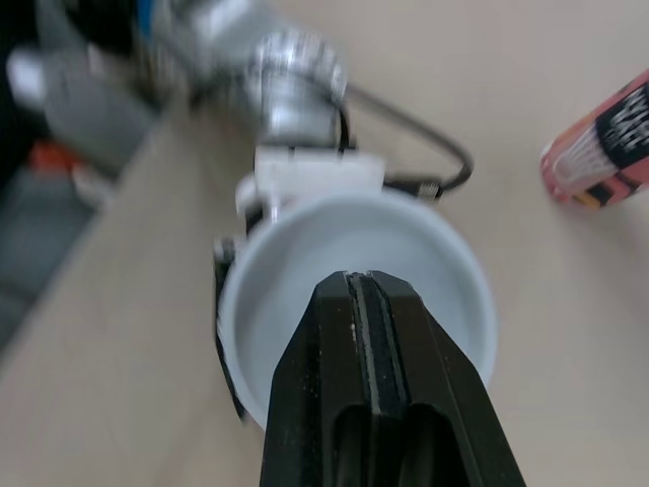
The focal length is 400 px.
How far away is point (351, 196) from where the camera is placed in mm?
95

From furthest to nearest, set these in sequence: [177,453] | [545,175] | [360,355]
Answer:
[545,175] → [177,453] → [360,355]

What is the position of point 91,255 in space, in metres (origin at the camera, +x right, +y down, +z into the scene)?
(-0.139, 0.006, 0.234)

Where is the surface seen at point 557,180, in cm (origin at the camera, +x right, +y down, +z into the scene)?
(17.0, -4.8, 28.9)

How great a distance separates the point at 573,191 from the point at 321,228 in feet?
0.850

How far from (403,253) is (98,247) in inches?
8.13

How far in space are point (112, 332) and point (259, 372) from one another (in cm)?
16.7

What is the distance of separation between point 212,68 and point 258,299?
0.586ft

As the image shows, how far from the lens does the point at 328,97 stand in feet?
0.730

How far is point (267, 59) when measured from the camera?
216mm

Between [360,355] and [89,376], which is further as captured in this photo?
[89,376]

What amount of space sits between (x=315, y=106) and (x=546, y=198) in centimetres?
19.5

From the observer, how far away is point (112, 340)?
22.1 centimetres

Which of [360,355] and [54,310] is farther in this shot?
[54,310]

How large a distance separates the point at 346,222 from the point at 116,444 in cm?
19.3

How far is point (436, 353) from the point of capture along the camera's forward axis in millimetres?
63

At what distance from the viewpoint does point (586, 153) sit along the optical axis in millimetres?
262

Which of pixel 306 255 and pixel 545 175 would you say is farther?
pixel 545 175

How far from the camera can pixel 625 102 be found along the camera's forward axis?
0.234 m

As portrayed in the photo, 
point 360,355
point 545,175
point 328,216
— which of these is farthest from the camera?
point 545,175

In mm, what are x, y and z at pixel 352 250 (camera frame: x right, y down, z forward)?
(7, 1, 101)

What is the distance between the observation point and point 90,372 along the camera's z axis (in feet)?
0.705

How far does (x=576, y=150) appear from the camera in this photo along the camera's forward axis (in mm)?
270
